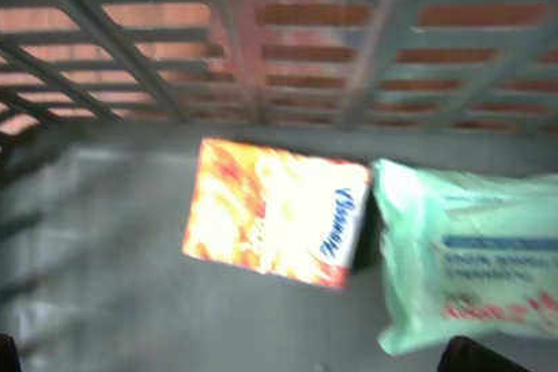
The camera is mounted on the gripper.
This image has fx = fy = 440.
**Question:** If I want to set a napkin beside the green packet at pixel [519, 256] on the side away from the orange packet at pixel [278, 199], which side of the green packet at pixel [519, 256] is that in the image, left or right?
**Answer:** right

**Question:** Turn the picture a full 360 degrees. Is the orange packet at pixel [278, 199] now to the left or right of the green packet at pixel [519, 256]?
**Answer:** left

